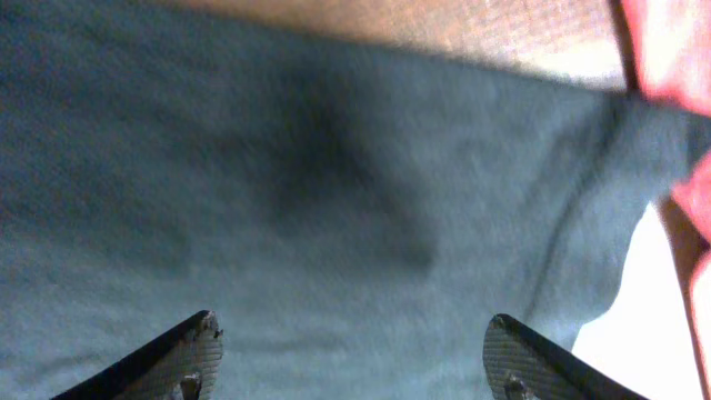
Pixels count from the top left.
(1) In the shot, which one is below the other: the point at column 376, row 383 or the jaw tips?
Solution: the point at column 376, row 383
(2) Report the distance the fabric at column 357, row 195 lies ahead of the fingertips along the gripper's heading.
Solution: 25 millimetres
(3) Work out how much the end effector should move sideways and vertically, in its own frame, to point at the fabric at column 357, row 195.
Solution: right 1 millimetre and up 28 millimetres
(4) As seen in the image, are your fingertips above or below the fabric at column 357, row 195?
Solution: below
